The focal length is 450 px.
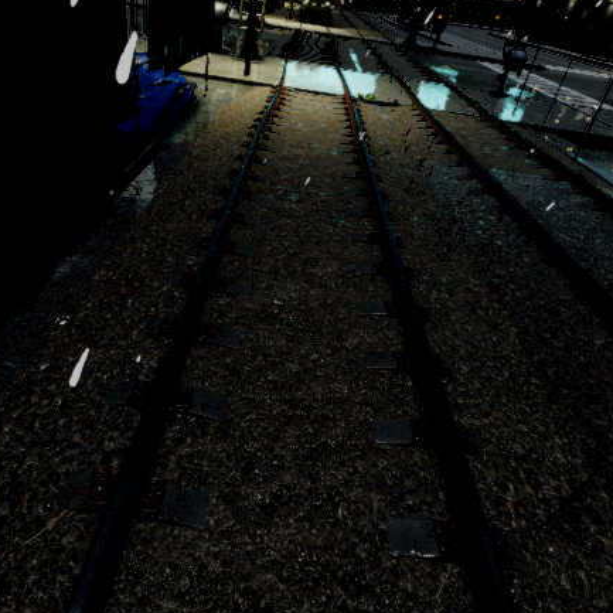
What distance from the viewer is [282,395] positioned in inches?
143

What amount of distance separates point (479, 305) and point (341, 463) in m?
2.87

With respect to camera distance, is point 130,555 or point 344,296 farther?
point 344,296

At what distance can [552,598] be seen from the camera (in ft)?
9.34

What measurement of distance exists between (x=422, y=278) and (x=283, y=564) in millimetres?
3526

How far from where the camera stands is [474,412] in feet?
12.6

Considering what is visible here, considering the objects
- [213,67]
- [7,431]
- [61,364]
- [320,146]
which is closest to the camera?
[7,431]

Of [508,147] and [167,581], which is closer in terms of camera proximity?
[167,581]

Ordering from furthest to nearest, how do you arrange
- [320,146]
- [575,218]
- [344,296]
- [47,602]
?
[320,146] → [575,218] → [344,296] → [47,602]

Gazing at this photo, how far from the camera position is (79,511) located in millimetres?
2660

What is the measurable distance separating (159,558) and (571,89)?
29.7 m

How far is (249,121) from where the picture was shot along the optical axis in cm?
956

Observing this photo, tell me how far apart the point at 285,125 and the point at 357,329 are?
6871mm

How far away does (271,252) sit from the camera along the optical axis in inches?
209

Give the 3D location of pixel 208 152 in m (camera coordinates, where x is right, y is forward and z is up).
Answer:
(-1.77, 7.78, 2.79)

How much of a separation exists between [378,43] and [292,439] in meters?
33.4

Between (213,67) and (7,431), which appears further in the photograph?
(213,67)

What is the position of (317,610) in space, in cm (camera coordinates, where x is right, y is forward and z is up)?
(4, 256, -156)

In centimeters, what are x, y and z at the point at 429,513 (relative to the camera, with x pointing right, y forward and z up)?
(76, 310, -128)

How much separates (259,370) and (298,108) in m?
9.52

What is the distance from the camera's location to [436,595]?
274 cm

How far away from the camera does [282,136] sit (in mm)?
8999

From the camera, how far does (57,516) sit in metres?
2.63
